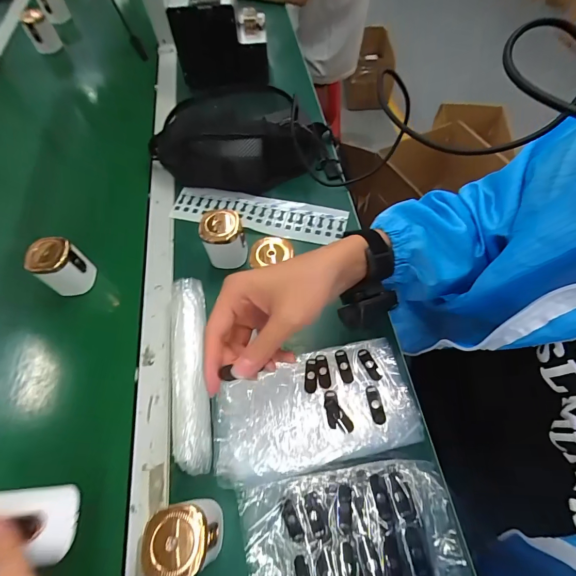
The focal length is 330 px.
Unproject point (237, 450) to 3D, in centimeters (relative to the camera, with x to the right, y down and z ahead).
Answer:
(-5.3, 17.2, 35.3)

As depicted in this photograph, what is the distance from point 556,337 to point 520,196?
0.142 m

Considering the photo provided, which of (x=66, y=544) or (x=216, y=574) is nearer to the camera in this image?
(x=66, y=544)

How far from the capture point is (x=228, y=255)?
498 millimetres

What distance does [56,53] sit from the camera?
88.3 centimetres

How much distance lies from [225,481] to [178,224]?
0.387 m

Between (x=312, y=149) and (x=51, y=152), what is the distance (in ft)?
2.728

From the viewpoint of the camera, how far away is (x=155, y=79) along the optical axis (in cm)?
79.7

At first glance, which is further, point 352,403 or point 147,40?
point 147,40

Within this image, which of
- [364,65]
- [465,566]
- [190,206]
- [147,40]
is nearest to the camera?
[465,566]

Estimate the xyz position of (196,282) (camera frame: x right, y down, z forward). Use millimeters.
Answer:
(-124, -7, 450)

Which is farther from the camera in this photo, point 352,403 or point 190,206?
point 190,206

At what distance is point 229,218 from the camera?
1.509 feet

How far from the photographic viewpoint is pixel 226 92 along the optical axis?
659 mm

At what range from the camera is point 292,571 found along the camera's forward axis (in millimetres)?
318

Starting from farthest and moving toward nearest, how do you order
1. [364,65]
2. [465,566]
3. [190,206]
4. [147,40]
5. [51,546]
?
[364,65] > [147,40] > [190,206] > [465,566] > [51,546]

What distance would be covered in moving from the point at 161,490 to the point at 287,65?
2.768ft

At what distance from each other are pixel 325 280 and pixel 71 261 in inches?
14.68

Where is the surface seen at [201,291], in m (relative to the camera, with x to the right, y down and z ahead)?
(-0.117, 0.005, 0.449)

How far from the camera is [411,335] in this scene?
1.661 ft

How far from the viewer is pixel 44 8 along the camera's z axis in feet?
3.056

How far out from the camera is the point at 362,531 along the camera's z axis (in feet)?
1.076

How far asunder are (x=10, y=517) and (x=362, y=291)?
0.341 meters
